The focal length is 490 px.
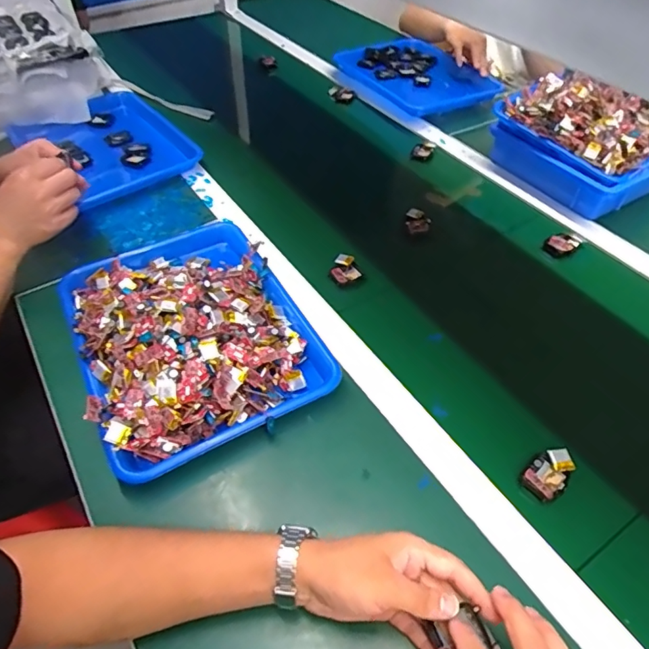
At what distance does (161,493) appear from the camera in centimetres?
47.4

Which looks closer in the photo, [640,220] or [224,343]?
[224,343]

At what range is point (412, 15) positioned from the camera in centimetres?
106.5

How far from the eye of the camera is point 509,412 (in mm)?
562

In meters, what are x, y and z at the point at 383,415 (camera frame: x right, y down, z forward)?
(0.063, 0.096, 0.518)

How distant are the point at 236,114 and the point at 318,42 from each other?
346mm

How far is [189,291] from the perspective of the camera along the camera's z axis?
560 mm

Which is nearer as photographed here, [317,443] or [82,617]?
[82,617]

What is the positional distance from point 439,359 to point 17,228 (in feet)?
1.753

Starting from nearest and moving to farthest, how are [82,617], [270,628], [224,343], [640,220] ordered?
1. [82,617]
2. [270,628]
3. [224,343]
4. [640,220]

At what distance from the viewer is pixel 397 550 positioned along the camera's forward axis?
0.370 metres

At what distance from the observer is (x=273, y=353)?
0.532 metres

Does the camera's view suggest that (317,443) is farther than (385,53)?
No

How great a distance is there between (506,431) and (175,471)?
36.2cm

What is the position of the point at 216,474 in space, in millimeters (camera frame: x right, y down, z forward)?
(-107, 150, 487)

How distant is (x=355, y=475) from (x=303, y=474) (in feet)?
0.169

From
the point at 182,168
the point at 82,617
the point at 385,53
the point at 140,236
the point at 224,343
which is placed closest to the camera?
the point at 82,617

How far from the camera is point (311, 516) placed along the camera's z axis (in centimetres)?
46.8

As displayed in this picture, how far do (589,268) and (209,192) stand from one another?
581 mm

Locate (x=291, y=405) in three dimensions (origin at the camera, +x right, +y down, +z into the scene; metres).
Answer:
(-0.034, 0.084, 0.506)

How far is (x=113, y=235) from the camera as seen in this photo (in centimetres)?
71.6

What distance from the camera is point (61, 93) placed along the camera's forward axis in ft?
2.969

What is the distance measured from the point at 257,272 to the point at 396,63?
695mm
